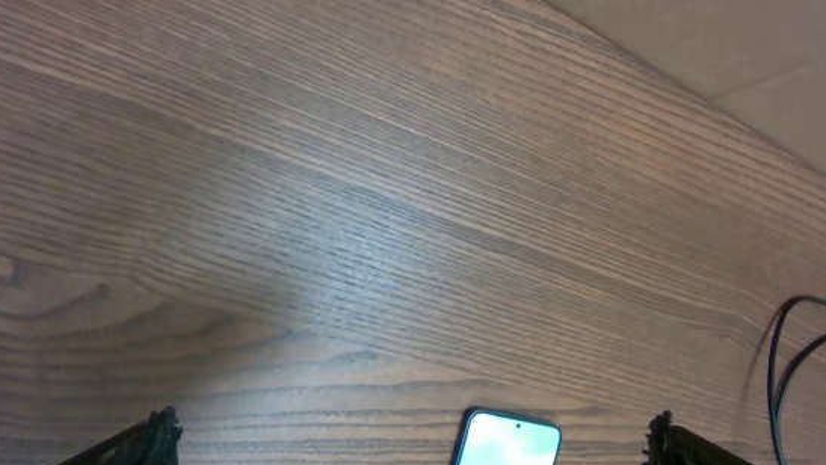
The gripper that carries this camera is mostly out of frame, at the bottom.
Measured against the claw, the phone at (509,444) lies right.
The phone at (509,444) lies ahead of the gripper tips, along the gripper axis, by 0.171 m.
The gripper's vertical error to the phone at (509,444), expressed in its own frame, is 0.173 m down.
